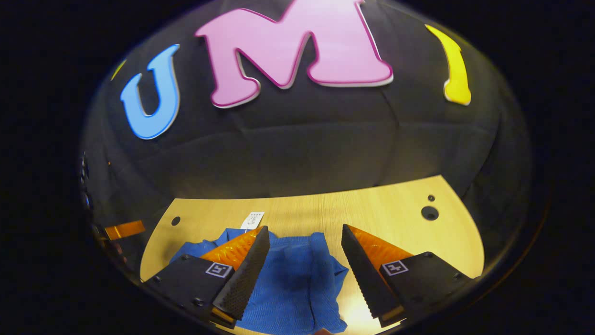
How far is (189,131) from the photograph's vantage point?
32.0 centimetres

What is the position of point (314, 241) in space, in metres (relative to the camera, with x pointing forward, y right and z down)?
(0.297, 0.036, 0.182)

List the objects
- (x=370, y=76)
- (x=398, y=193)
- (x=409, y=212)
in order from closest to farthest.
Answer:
(x=370, y=76)
(x=409, y=212)
(x=398, y=193)

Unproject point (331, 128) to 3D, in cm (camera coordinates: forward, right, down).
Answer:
(30.5, 7.1, -9.2)

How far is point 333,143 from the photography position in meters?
0.33

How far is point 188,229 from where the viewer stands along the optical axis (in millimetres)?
398

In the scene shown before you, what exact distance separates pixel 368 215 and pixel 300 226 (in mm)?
177

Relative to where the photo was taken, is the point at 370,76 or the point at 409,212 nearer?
the point at 370,76

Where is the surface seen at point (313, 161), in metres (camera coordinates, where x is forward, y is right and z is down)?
(0.370, 0.039, -0.017)

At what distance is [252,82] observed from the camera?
24.3cm

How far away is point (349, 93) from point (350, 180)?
0.26 m

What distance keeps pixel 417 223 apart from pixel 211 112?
1.889ft

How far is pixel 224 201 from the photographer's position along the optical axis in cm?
50.0

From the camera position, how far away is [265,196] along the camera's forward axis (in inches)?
18.76

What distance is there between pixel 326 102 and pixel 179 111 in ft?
1.17

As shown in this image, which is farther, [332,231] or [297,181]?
[297,181]

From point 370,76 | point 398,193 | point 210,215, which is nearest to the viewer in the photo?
point 370,76

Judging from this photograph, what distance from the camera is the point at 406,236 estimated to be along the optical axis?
25.2 cm

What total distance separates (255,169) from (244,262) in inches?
13.17

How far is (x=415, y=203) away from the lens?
0.32 meters

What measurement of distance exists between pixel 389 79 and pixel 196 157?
53.0 centimetres

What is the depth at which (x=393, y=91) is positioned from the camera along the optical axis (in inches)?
9.04
